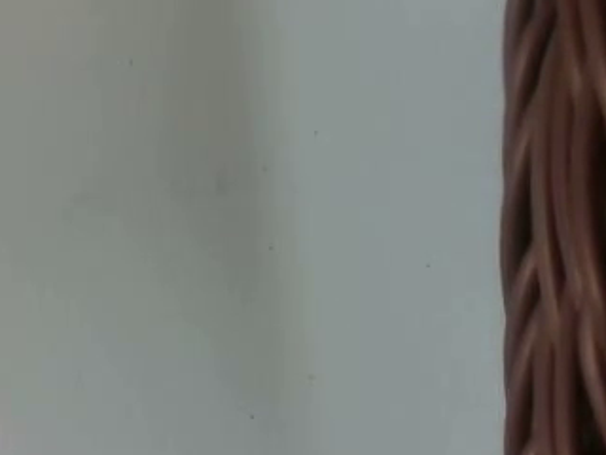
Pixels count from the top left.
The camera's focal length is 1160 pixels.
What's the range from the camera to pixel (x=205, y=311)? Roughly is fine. 35 centimetres.
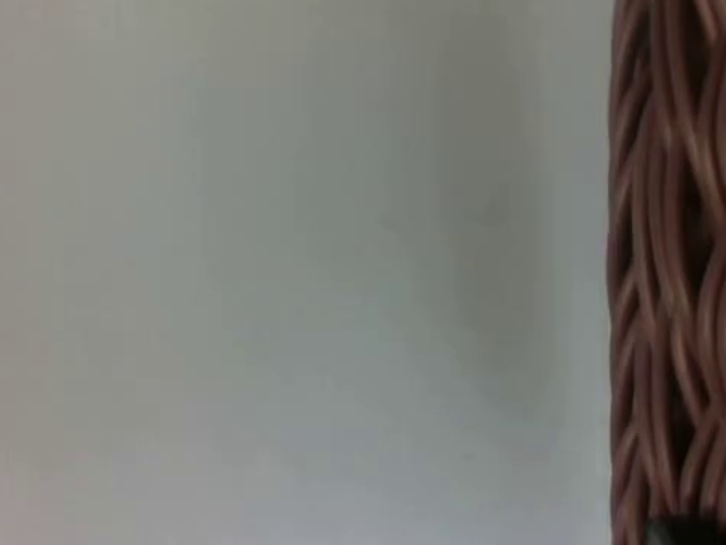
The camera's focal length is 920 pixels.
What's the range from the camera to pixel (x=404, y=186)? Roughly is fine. 31 centimetres.
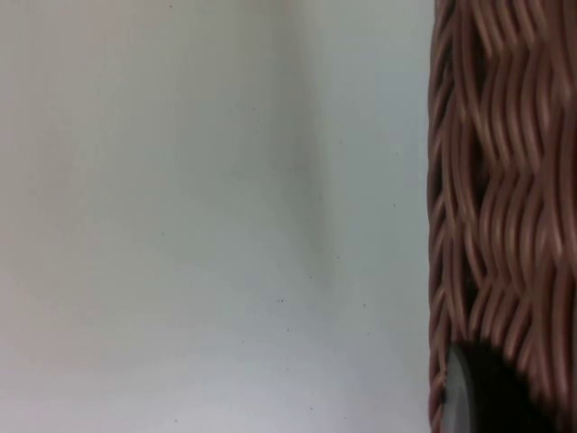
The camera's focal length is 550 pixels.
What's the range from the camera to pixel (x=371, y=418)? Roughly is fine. 38 centimetres.
